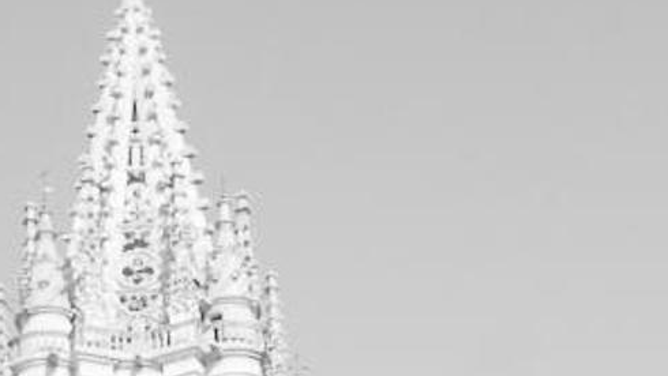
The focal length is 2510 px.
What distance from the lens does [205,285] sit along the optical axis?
208ft

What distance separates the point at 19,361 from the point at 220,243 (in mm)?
6580

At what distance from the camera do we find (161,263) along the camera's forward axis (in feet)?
210

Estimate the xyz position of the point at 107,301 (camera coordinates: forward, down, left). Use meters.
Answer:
(62.79, 2.86, 5.70)

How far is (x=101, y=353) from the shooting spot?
61.2m

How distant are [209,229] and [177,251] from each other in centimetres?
198

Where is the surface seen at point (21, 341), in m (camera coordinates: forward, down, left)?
(61.89, 3.80, 7.75)

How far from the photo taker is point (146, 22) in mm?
71349

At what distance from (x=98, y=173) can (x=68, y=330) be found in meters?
5.89

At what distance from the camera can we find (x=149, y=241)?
64701 millimetres

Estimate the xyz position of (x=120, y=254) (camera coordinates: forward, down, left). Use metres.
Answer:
(64.37, 1.70, 5.49)

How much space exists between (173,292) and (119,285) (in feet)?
5.43

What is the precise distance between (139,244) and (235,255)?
255 cm

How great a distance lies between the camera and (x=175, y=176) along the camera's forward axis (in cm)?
6654

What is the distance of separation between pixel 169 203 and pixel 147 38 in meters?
6.64

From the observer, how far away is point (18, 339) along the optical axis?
62.1m

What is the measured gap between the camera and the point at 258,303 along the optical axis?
64.4 meters

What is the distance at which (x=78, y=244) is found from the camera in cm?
6372
